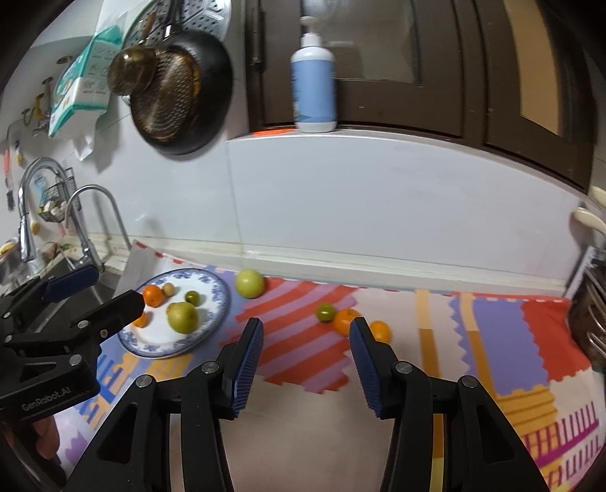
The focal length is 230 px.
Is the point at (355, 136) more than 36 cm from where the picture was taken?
No.
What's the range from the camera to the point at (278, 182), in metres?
I'd say 0.331 m.
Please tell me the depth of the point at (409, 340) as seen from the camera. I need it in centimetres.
It's roughly 29.2 cm from the lens.
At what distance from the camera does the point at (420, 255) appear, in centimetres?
Its depth is about 34.1 cm.
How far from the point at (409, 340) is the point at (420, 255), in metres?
Somewhere around 0.136 m.
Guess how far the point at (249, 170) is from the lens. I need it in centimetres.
Maybe 32.9 cm.
